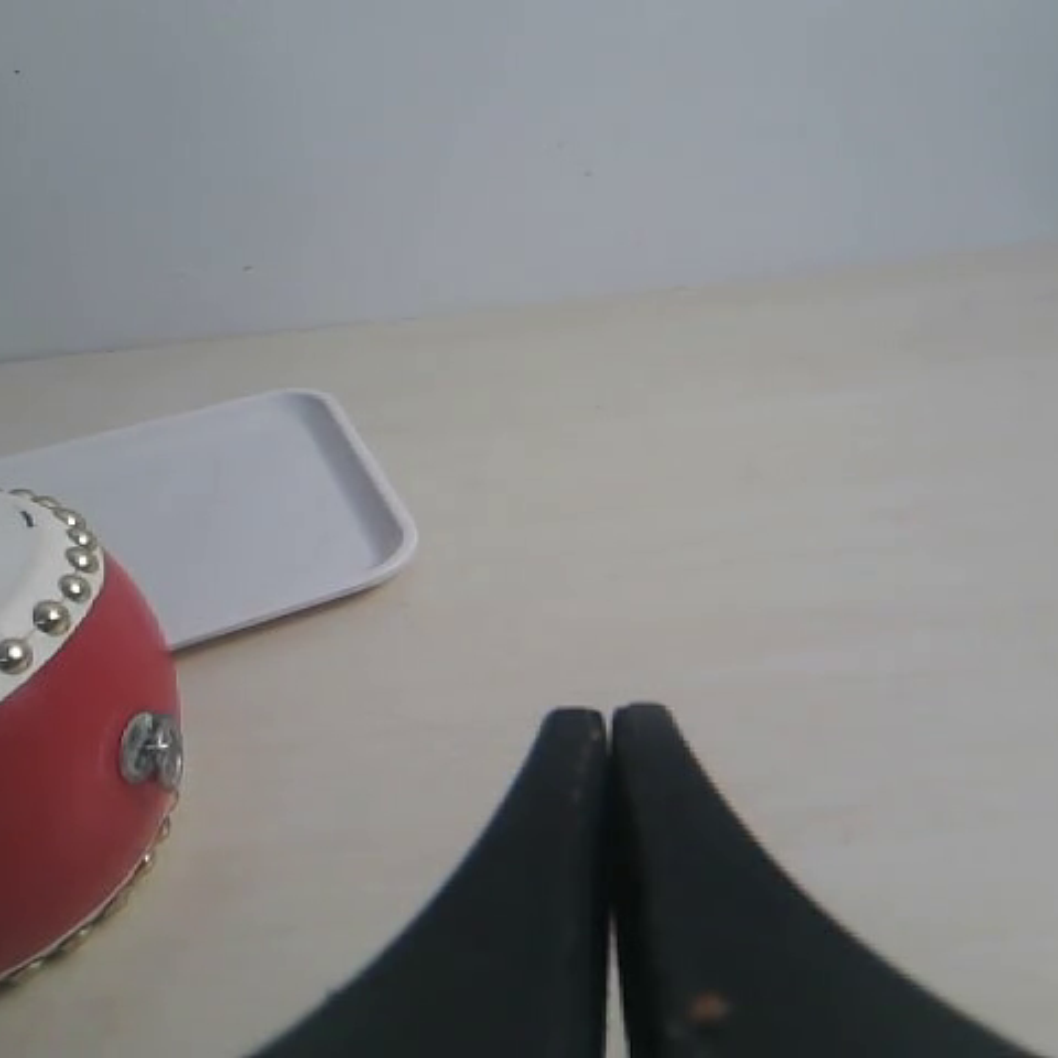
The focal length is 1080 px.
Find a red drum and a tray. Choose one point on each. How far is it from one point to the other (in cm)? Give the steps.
Red drum: at (1, 814), depth ≈ 27.1 cm
Tray: at (265, 508), depth ≈ 50.2 cm
Difference across the image ≈ 7.2 cm
Depth difference = 50.2 - 27.1 = 23.1 cm
Distance = sqrt(difference across the image^2 + depth difference^2) = sqrt(7.2^2 + 23.1^2) = 24.2 cm
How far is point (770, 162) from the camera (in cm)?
65.0
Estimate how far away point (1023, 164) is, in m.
0.672
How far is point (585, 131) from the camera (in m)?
0.625
